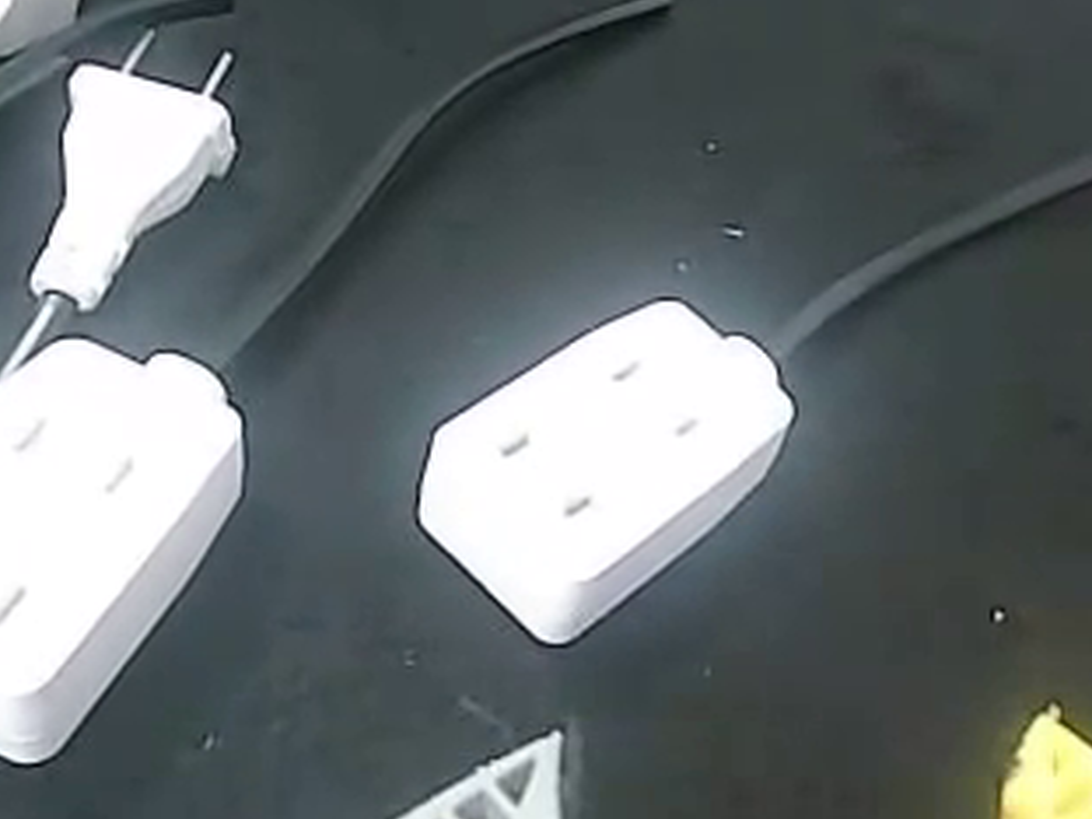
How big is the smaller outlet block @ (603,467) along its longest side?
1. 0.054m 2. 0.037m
1
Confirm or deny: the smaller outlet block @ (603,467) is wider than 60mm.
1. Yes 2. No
2
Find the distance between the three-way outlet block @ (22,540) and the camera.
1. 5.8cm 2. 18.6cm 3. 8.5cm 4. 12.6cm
2
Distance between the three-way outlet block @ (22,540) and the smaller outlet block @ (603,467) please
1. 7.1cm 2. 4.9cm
1
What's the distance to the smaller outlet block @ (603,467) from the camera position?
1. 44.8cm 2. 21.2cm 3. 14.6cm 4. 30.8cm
2
